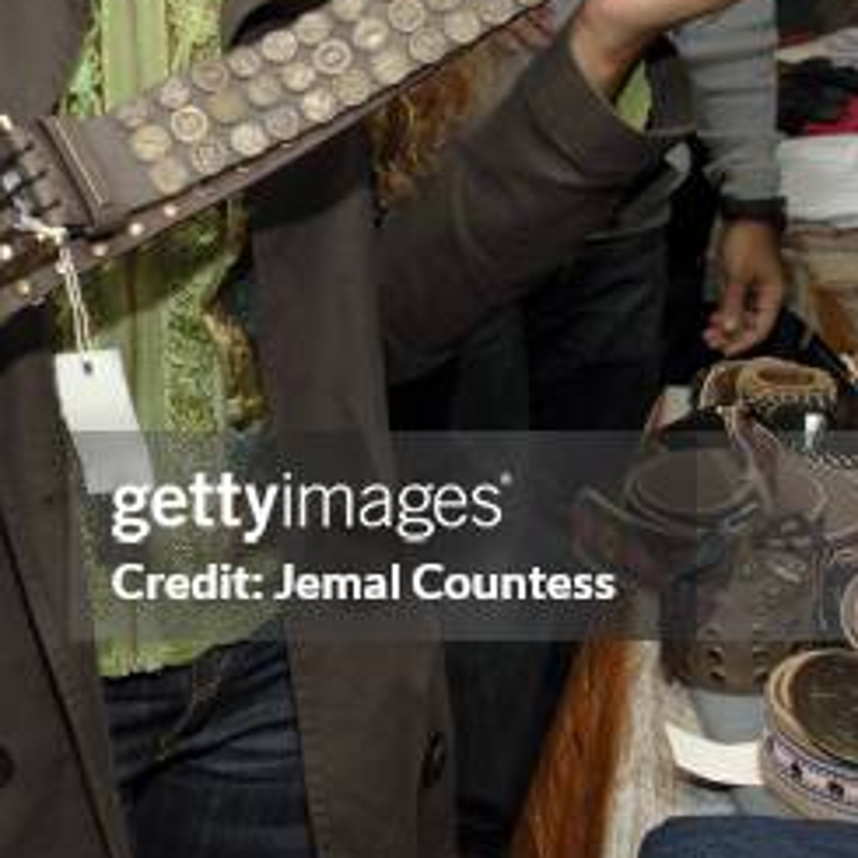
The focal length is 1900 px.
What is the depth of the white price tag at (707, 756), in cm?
130.9
